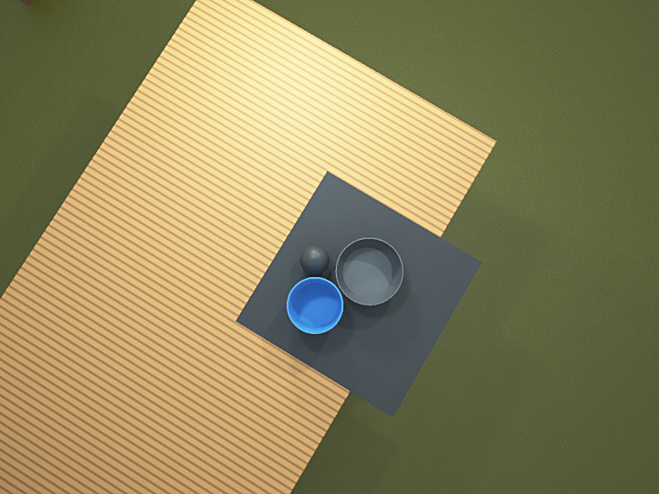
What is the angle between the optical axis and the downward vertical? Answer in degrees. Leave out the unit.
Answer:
5
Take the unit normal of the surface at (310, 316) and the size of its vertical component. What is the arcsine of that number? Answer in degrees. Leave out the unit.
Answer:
90
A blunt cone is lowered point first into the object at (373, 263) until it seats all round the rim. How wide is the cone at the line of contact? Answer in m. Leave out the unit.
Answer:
0.15
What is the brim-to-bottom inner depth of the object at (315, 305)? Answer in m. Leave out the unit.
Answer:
0.09
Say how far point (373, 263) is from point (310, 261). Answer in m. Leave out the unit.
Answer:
0.17
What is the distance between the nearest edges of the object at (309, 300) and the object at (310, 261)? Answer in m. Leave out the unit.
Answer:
0.01
